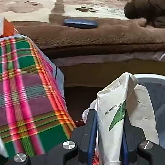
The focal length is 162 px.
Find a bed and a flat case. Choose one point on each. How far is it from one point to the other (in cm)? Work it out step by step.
Bed: pixel (109, 39), depth ≈ 58.1 cm
Flat case: pixel (80, 23), depth ≈ 65.7 cm
Offset across the image ≈ 15.0 cm
Depth offset = 65.7 - 58.1 = 7.6 cm
Straight-line distance = √(offset across the image² + depth offset²) = √(15.0² + 7.6²) = 16.8 cm
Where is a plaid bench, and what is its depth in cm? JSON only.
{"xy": [17, 81], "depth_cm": 26.4}
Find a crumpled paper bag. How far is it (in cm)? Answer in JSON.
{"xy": [122, 118], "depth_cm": 10.1}
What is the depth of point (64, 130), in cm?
20.8
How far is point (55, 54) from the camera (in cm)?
53.3
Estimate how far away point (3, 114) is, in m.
0.20
